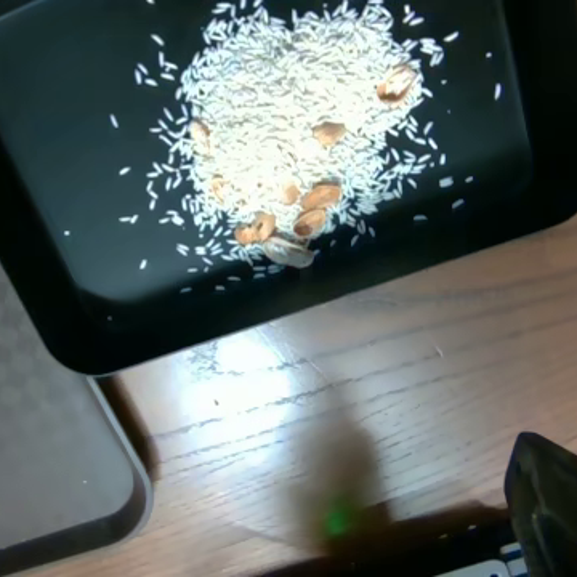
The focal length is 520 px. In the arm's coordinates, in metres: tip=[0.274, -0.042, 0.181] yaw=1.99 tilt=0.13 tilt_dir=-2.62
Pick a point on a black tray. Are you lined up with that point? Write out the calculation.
Black tray: at (24, 96)
Where the gripper would land: (250, 247)
Offset right in the picture ≈ -0.112 m
Offset up in the picture ≈ 0.075 m
Picture right, in the arm's axes = (cos(yaw), sin(yaw)) = (cos(1.99), sin(1.99)) = (-0.407, 0.913)
Picture up, in the arm's axes = (-sin(yaw), cos(yaw)) = (-0.913, -0.407)
Move = offset right × picture right + offset up × picture up = -0.112 × (-0.407, 0.913) + 0.075 × (-0.913, -0.407) = (-0.023, -0.133) m
New position = tip + move = (0.274, -0.042) + (-0.023, -0.133) = (0.251, -0.175) m
Length of the move = √((-0.023)² + (-0.133)²) = 0.135 m
Lined up (within 0.02 m)? 0.135 ≥ 0.02, so no
